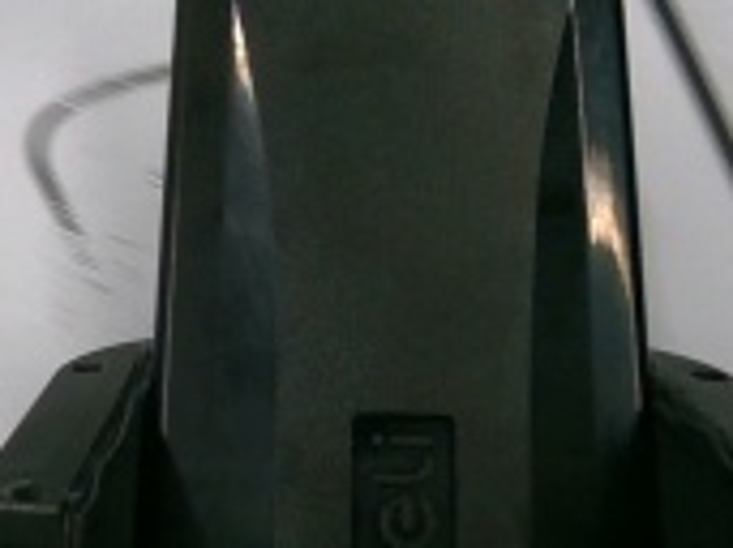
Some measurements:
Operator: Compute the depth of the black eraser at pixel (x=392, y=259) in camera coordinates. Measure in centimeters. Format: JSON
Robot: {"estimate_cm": 8.4}
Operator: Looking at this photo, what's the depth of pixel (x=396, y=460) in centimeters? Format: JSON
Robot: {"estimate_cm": 7.8}
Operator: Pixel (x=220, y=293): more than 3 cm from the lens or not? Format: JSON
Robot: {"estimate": true}
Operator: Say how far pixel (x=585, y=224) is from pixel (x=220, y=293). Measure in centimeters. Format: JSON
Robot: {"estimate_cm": 3.3}
